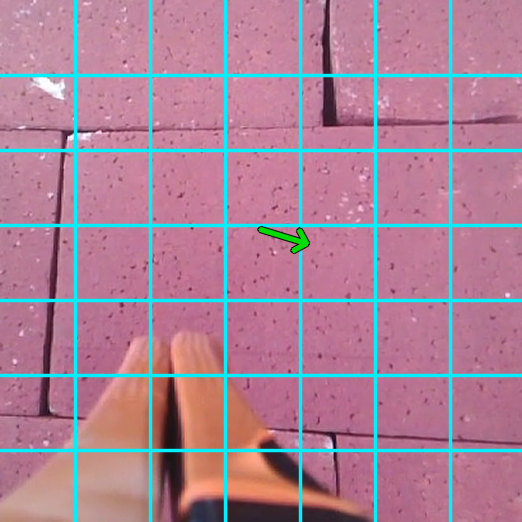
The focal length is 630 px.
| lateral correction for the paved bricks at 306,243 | right |
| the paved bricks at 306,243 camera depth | 25 centimeters |
